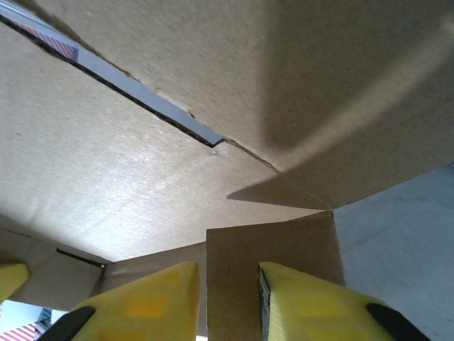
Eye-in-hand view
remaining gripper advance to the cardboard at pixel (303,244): 1 cm.
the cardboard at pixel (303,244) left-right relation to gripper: Right.
